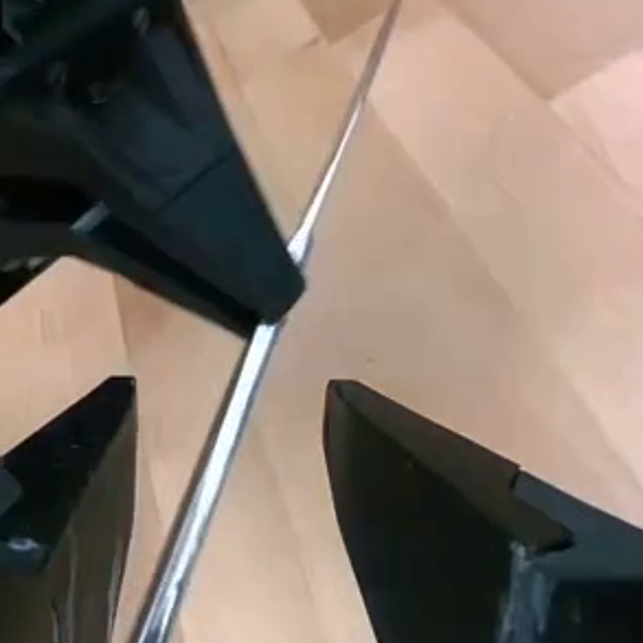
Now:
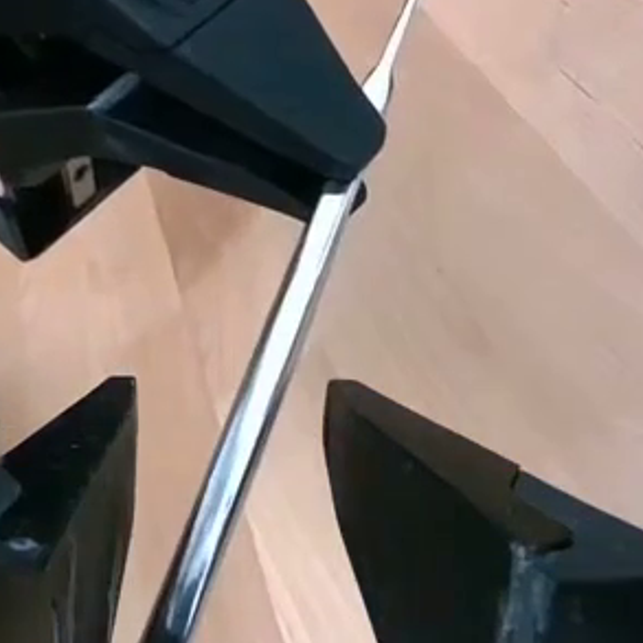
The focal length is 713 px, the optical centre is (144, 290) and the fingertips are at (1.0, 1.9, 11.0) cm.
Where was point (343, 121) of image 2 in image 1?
[274, 280]
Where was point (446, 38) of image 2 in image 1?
[393, 135]
